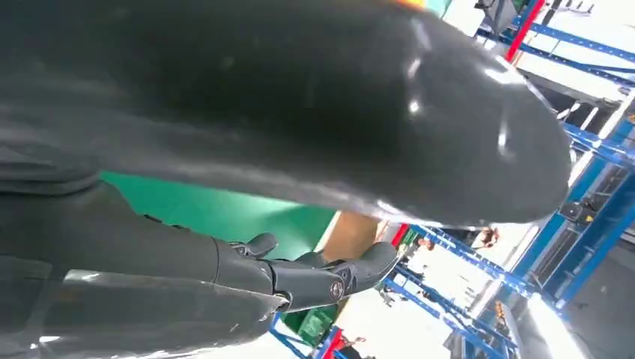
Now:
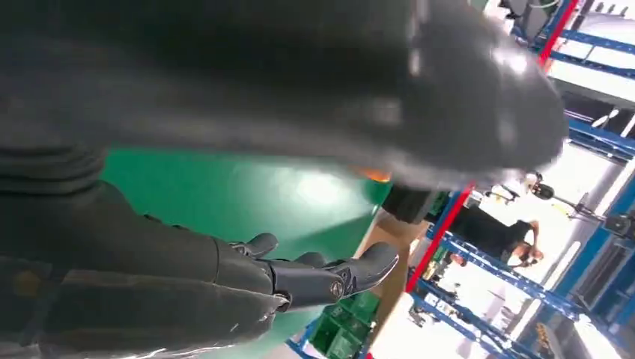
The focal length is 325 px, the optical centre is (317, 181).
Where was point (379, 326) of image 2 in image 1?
[345, 301]
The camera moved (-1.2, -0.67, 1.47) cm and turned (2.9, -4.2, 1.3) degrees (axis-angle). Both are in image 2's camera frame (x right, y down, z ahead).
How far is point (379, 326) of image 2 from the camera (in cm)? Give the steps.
Match in image 1: (345, 301)
Lens distortion: small
Without the rotation = (345, 301) rotated by (-2.9, 4.2, -1.3) degrees = (373, 320)
Shift in x = 373 − 379 = -6 px, too small to triangulate
Depth ≈ 77.5 cm
